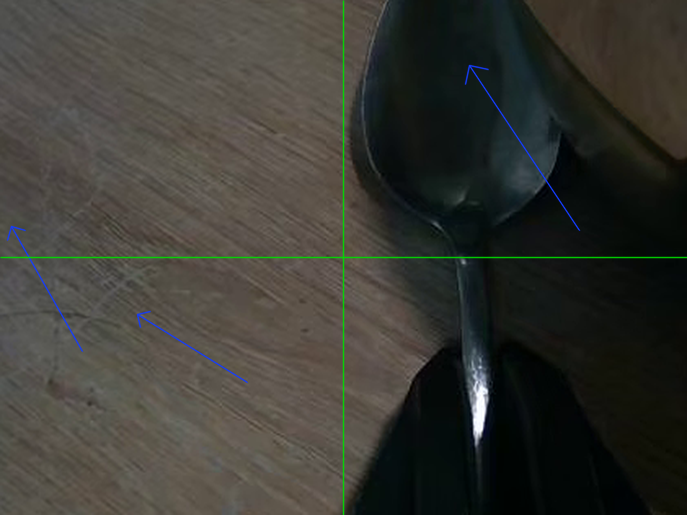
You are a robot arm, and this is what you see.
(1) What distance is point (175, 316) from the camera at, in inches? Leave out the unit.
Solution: 4.5
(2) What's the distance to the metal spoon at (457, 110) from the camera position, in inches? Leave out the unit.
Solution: 4.4
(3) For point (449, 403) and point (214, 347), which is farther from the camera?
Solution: point (214, 347)
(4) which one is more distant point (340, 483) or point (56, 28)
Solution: point (56, 28)
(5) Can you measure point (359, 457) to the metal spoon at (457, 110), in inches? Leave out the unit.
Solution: 2.3
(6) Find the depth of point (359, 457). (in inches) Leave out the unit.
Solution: 4.0
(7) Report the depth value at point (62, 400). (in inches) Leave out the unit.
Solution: 4.3
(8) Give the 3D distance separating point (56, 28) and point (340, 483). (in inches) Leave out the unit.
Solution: 4.2
